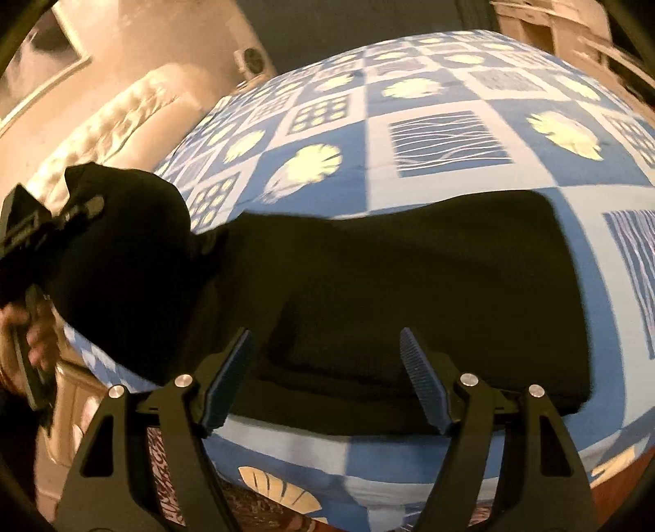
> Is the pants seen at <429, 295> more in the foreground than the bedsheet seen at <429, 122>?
Yes
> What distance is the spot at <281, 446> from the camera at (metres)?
Roughly 0.161 m from the viewpoint.
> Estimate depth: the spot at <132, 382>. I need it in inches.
Depth: 10.7 in.
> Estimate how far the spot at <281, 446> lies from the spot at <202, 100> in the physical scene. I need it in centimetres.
Best guess: 198.2 cm.
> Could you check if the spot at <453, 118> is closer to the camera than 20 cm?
No
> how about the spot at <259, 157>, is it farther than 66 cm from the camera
No
